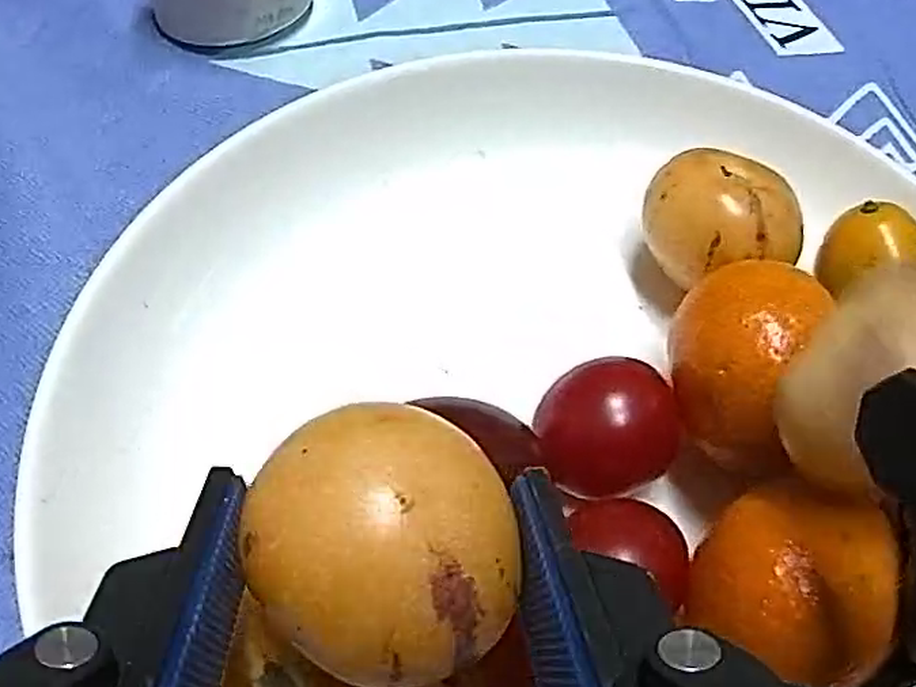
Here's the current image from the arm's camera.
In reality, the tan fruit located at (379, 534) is 1.4 in wide.
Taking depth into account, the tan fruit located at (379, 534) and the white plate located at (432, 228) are 5.6 in apart.
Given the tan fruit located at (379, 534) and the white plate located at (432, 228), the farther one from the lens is the white plate.
